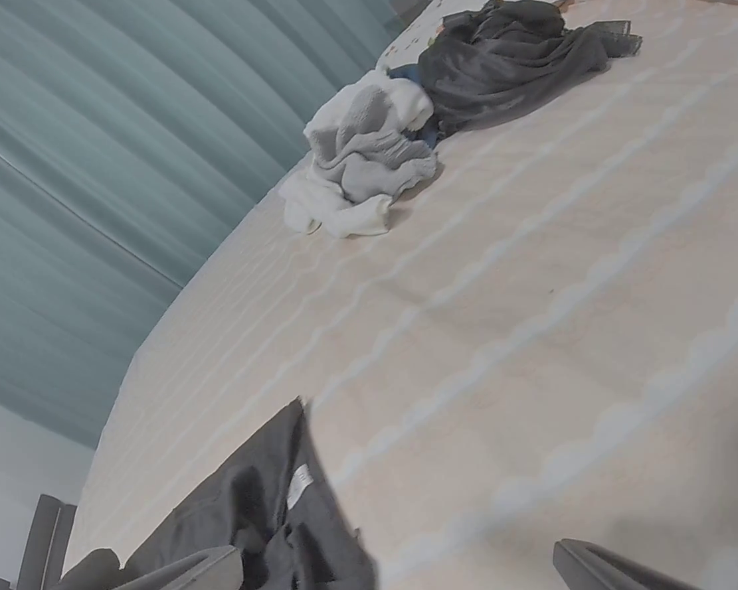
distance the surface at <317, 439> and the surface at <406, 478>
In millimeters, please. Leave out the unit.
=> 95
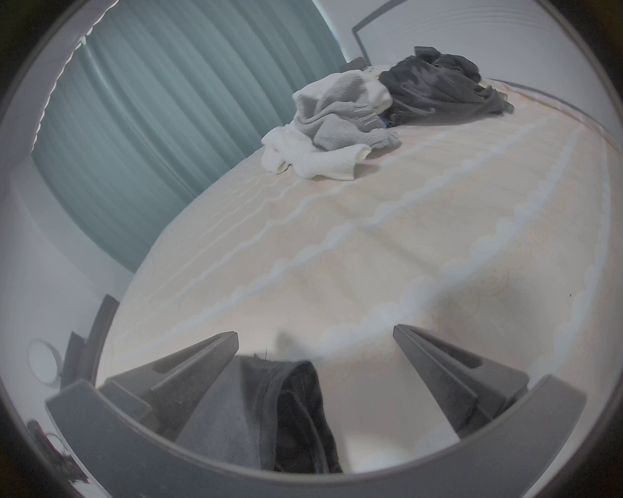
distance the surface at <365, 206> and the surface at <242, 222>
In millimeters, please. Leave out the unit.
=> 203
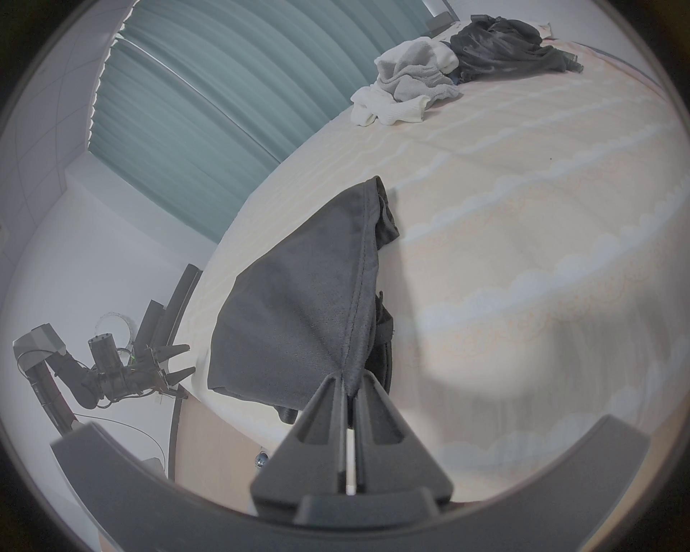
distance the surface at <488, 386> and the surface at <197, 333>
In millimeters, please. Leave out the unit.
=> 658
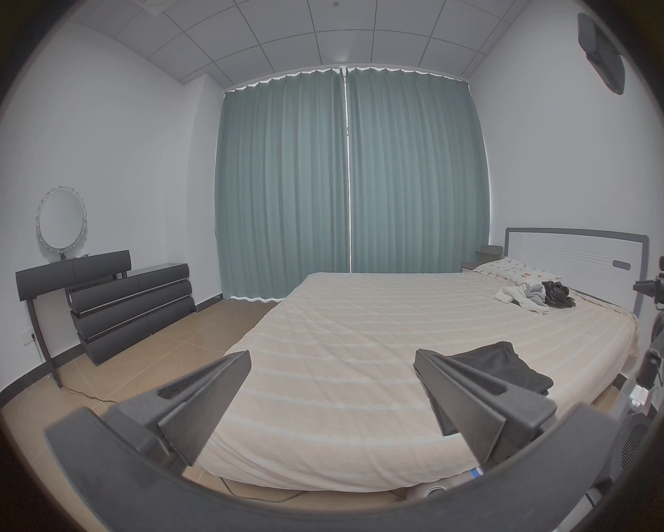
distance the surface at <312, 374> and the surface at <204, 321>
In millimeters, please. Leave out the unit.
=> 1641
